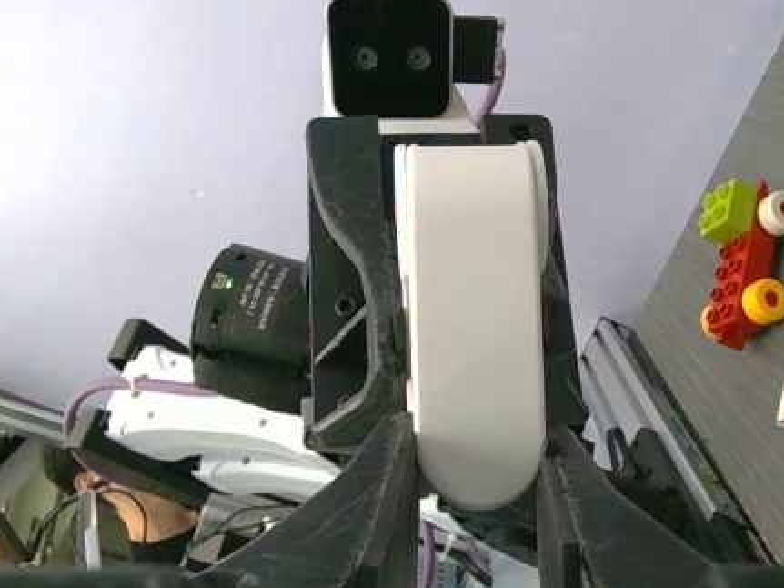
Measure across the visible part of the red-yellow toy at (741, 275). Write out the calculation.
Physical size ≈ 10.8 cm
Edge pixels: (731, 346), (756, 186)
Size in the image = √((756 − 731)² + (346 − 186)²) = 162 px
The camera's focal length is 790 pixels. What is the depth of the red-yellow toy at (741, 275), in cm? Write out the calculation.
Depth = focal length × physical size ÷ size in the image = 790 × 10.8 ÷ 162 = 52.7 cm
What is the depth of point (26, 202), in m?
0.70
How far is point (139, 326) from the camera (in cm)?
50.9
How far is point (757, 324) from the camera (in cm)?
49.8
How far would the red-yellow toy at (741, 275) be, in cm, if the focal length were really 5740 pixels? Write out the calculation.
Depth = focal length × physical size ÷ size in the image = 5740 × 10.8 ÷ 162 = 382.7 cm
